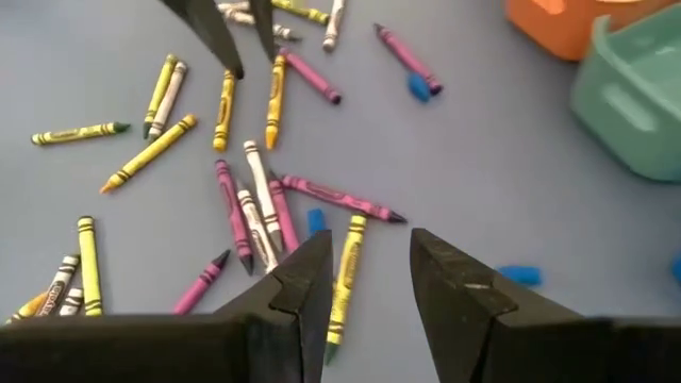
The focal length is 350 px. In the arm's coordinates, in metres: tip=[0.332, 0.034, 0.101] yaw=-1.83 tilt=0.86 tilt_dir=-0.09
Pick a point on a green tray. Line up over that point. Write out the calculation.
Green tray: at (625, 101)
Going straight down, the gripper lands at: (392, 306)
Offset right in the image ≈ 0.136 m
Offset up in the image ≈ 0.096 m
Image right, in the arm's axes = (cos(yaw), sin(yaw)) = (cos(-1.83), sin(-1.83)) = (-0.256, -0.967)
Image up, in the arm's axes = (-sin(yaw), cos(yaw)) = (0.967, -0.256)
Move = offset right × image right + offset up × image up = 0.136 × (-0.256, -0.967) + 0.096 × (0.967, -0.256) = (0.058, -0.156) m
Target = tip + move = (0.332, 0.034) + (0.058, -0.156) = (0.390, -0.122) m
Distance to move = √(0.058² + (-0.156)²) = 0.166 m
Lined up before the move (within 0.02 m)? 0.166 ≥ 0.02, so no
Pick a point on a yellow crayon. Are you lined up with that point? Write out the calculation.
Yellow crayon: at (168, 137)
Going straight down, the gripper lands at: (392, 306)
Offset right in the image ≈ -0.169 m
Offset up in the image ≈ 0.132 m
Image right, in the arm's axes = (cos(yaw), sin(yaw)) = (cos(-1.83), sin(-1.83)) = (-0.256, -0.967)
Image up, in the arm's axes = (-sin(yaw), cos(yaw)) = (0.967, -0.256)
Move = offset right × image right + offset up × image up = -0.169 × (-0.256, -0.967) + 0.132 × (0.967, -0.256) = (0.171, 0.130) m
Target = tip + move = (0.332, 0.034) + (0.171, 0.130) = (0.503, 0.164) m
Distance to move = √(0.171² + 0.130²) = 0.215 m
Lined up (within 0.02 m)? 0.215 ≥ 0.02, so no
